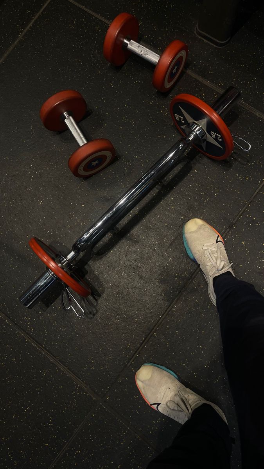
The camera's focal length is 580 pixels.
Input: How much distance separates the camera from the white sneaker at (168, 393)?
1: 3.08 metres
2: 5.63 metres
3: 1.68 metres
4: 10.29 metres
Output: 3: 1.68 metres
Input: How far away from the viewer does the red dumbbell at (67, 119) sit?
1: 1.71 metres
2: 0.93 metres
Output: 1: 1.71 metres
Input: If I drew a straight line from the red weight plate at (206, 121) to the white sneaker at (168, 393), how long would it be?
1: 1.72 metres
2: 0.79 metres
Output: 2: 0.79 metres
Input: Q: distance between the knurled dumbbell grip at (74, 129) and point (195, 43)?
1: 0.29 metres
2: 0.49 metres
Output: 2: 0.49 metres
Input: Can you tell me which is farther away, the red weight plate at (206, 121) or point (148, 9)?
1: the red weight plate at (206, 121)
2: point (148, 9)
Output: 2: point (148, 9)
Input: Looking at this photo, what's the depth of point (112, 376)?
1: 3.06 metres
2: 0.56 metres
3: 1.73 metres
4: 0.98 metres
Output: 3: 1.73 metres
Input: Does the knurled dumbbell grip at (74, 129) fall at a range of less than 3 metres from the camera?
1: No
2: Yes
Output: 2: Yes
